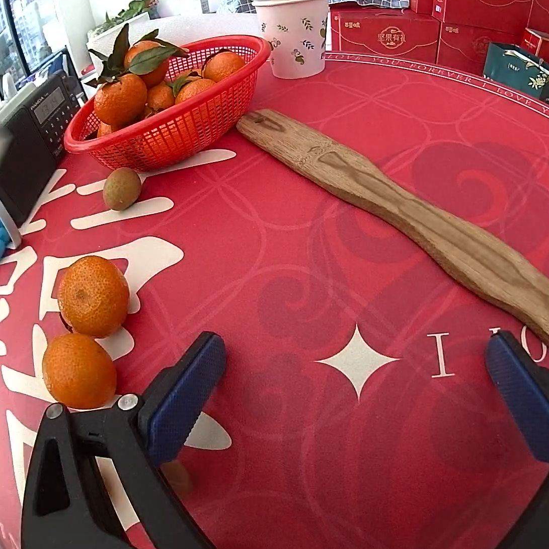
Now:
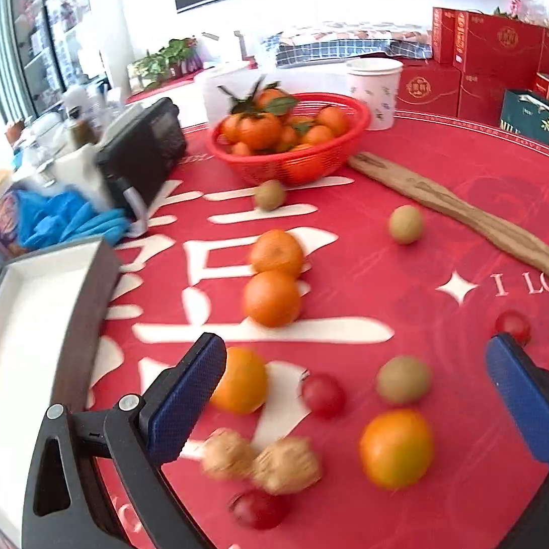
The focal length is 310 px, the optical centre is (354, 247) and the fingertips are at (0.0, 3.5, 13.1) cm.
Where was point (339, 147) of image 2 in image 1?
[203, 107]
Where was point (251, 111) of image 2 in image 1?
[109, 76]
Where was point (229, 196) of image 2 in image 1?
[94, 189]
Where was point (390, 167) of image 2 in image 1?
[291, 130]
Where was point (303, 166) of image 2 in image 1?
[160, 141]
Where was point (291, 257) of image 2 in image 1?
[97, 303]
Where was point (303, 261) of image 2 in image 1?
[127, 300]
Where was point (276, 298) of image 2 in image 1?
[58, 378]
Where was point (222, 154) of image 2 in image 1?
[70, 139]
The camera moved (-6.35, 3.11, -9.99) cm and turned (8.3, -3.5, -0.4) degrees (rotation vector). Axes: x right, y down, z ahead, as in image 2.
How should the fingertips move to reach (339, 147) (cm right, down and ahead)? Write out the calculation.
Same point in image 1: (203, 107)
Lens distortion: too large to triangulate
Estimated depth: about 26.6 cm
Right of the camera: about -1.4 cm
Down from the camera: about -9.0 cm
Offset = (right, down, depth) - fingertips = (-1.4, -9.0, 26.6) - (0.0, 3.5, 13.1) = (-1.4, -12.5, 13.5) cm
If I closed now, would that point be between the fingertips? no
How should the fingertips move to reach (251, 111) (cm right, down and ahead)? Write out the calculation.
Same point in image 1: (109, 76)
Lens distortion: too large to triangulate
Estimated depth: about 27.4 cm
Right of the camera: about -10.2 cm
Down from the camera: about -13.5 cm
Offset = (right, down, depth) - fingertips = (-10.2, -13.5, 27.4) - (0.0, 3.5, 13.1) = (-10.2, -17.0, 14.3) cm
If I closed now, would that point be between the fingertips? no
